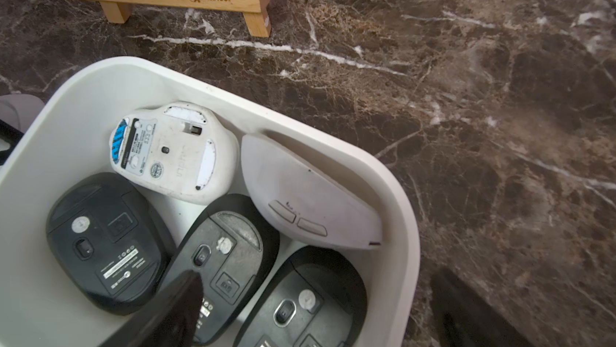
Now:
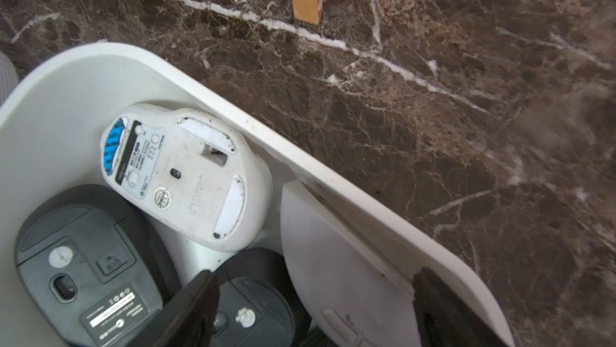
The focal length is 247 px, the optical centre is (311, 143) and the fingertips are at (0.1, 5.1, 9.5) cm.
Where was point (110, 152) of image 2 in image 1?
[116, 146]
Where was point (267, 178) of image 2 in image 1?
[233, 140]
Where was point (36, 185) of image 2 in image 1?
[62, 177]
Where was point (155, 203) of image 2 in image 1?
[151, 176]
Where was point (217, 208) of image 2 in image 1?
[197, 166]
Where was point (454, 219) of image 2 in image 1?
[393, 158]
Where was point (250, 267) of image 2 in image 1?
[225, 205]
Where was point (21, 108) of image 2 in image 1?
[53, 114]
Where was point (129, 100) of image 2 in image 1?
[129, 108]
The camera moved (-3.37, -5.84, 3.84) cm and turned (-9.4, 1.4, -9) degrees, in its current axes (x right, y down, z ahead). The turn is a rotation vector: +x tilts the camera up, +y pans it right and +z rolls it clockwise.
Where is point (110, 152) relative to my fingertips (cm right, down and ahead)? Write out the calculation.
In image 1: (116, 146)
Lens distortion: small
Without the rotation = (116, 146) rotated by (9.4, -1.4, 9) degrees = (107, 72)
Shift in y = 72 − 152 = -80 px
Pixels from centre = 72 − 143 = -71 px
Depth = (focal length × move down − pixels from centre × move ahead) / shift = (247 × (-5.84) − (-71) × 3.84) / (-80) = (-1442.48 − (-272.64)) / (-80) = -1169.84 / (-80) = 14.6 cm
Right of the camera = (x − centre x) × depth / focal length = (110 − 311) × 14.6 / 247 = -11.9 cm
Down from the camera = (y − centre y) × depth / focal length = (152 − 143) × 14.6 / 247 = 0.5 cm
Offset = (right, down, depth) − fingertips = (-11.9, 0.5, 14.6) − (0.1, 5.1, 9.5) = (-12.0, -4.6, 5.1) cm
If I closed now, would that point be between the fingertips? no
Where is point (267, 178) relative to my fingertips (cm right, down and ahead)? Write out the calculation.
In image 1: (233, 140)
Lens distortion: small
Without the rotation = (233, 140) rotated by (9.4, -1.4, 9) degrees = (229, 86)
Shift in y = 86 − 178 = -92 px
Pixels from centre = 86 − 143 = -57 px
Depth = (focal length × move down − pixels from centre × move ahead) / shift = (247 × (-5.84) − (-57) × 3.84) / (-92) = (-1442.48 − (-218.88)) / (-92) = -1223.6 / (-92) = 13.3 cm
Right of the camera ≈ -2.4 cm
Down from the camera ≈ 1.7 cm
Offset = (right, down, depth) − fingertips = (-2.4, 1.7, 13.3) − (0.1, 5.1, 9.5) = (-2.5, -3.4, 3.8) cm
If I closed now, would that point be between the fingertips? no
